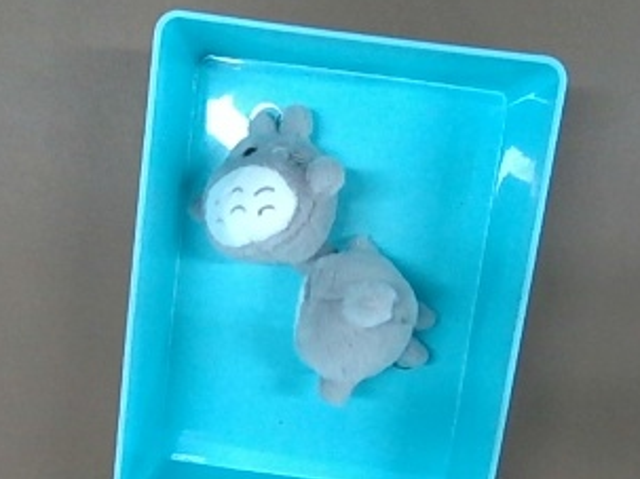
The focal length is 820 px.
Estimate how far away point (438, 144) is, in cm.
58.1
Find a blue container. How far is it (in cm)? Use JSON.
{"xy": [233, 452], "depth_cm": 62.9}
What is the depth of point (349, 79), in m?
0.574
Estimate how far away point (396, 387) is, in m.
0.615
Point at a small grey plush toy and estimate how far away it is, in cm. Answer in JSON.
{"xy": [360, 315], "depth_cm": 50.4}
